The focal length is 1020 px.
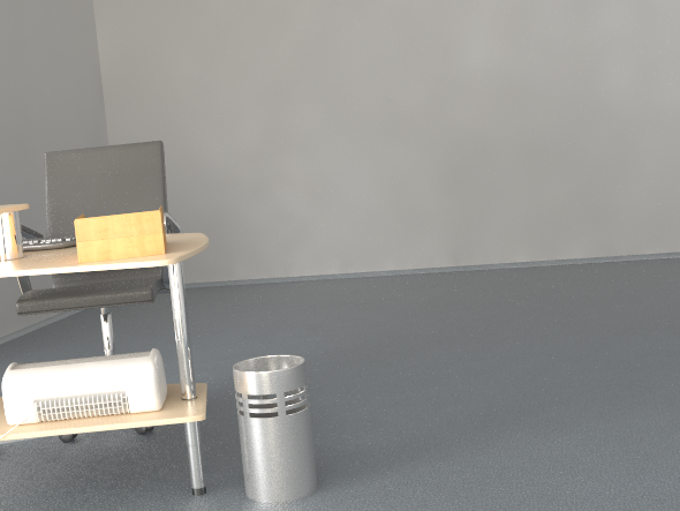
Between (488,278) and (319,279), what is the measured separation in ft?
4.10

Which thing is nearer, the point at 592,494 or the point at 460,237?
the point at 592,494

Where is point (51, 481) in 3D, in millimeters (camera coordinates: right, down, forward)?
(-913, 714, 3232)

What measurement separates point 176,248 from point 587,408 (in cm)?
156

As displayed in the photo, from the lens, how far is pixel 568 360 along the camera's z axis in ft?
13.8

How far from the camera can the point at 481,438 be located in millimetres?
3299

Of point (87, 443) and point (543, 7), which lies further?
point (543, 7)

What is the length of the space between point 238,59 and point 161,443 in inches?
162

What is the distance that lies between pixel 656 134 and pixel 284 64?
250 cm

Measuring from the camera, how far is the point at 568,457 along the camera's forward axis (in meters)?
3.06

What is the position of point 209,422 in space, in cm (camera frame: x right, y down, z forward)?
(-48, 61, 376)

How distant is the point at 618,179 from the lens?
264 inches

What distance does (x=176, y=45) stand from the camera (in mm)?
7194

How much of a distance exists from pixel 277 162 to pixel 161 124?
91cm

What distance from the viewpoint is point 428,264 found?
23.1 ft

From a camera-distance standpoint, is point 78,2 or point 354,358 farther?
point 78,2

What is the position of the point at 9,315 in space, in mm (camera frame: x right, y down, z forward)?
(-1945, 355, 5946)

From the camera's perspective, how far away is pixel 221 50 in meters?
7.13

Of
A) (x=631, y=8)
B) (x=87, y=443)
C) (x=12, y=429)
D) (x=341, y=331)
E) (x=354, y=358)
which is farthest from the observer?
(x=631, y=8)

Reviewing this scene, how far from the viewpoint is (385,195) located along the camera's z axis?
703cm

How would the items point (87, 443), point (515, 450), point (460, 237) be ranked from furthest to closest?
point (460, 237), point (87, 443), point (515, 450)

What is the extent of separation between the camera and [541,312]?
528cm

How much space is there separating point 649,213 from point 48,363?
15.6ft
